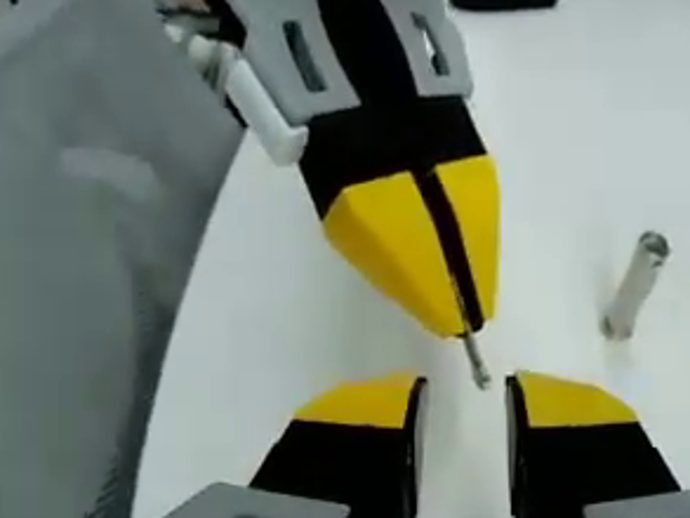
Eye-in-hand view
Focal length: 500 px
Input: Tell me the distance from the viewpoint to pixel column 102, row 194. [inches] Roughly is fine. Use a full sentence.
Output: The estimated depth of pixel column 102, row 194 from the camera is 10in.
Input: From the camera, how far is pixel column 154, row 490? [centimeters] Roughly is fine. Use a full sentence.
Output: Along the camera's viewing axis, pixel column 154, row 490 is 20cm out.
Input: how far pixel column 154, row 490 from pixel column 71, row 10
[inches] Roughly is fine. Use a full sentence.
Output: Measured in 3D, the distance from pixel column 154, row 490 to pixel column 71, row 10 is 10in.
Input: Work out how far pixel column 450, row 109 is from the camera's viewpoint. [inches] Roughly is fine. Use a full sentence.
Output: The range from the camera to pixel column 450, row 109 is 6in.
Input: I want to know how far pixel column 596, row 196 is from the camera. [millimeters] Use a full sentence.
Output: Seen from the camera, pixel column 596, row 196 lies at a depth of 255mm.
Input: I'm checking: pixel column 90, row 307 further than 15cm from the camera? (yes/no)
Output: Yes.
